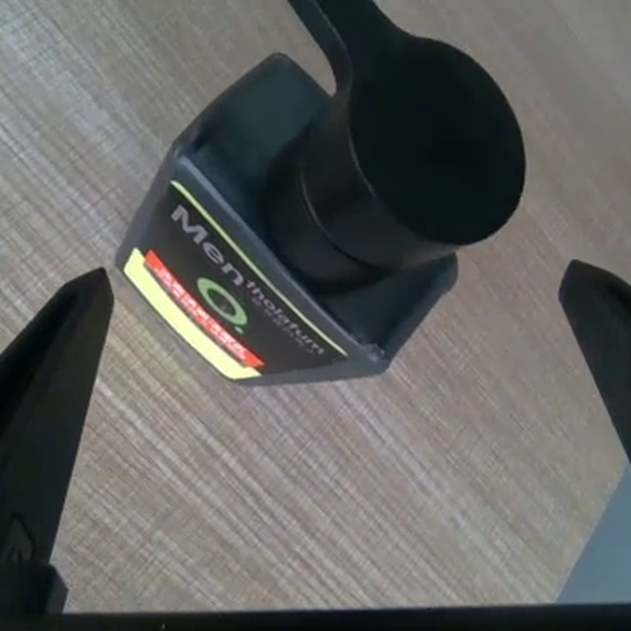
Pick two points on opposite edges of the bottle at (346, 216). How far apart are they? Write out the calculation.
Real span ≈ 6.1 cm
Edges: (210, 106), (443, 295)
Span in the image = √((443 − 210)² + (295 − 106)²) = 300 px
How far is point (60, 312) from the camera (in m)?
0.103
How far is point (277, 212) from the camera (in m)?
0.106
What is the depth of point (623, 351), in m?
0.100
